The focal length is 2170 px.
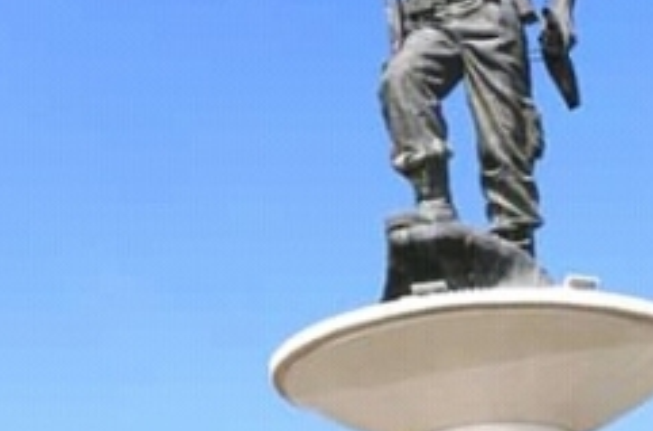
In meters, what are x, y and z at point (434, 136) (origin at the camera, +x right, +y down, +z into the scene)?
(0.62, -0.45, 12.41)

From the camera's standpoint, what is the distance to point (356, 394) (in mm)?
11860

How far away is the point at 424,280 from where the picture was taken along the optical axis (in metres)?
11.9

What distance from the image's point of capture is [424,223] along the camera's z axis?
12.0 metres

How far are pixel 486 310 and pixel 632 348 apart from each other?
0.98m

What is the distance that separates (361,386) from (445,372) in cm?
52

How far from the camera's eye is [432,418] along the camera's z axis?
11791mm

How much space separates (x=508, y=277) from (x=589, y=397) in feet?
2.60

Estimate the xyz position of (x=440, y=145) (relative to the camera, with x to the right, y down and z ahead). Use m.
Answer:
(0.65, -0.40, 12.37)

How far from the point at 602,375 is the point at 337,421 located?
157 cm

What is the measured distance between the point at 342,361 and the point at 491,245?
1080mm

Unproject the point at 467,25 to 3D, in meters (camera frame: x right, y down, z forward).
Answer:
(0.82, -1.11, 12.69)

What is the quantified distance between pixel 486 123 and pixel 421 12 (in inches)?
30.9

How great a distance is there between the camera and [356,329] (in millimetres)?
11351

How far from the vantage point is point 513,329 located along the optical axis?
11.2 metres

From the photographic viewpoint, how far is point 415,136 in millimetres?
12399

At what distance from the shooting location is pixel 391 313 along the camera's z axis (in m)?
11.2

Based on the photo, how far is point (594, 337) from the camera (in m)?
11.4
